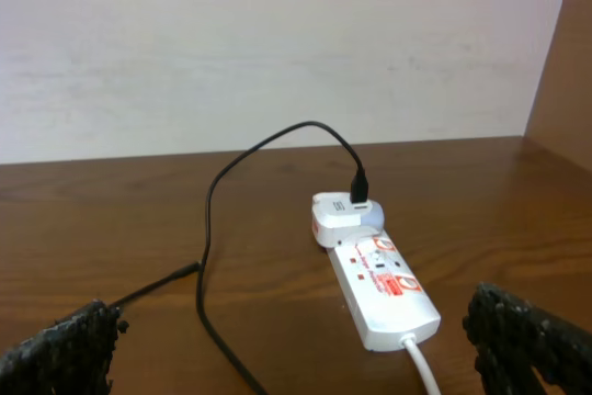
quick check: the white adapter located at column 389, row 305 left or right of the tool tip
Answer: right
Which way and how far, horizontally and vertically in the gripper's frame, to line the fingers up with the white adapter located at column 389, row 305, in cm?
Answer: 8.7 to the right, 12.3 down
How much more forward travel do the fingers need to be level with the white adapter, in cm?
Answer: 14.7
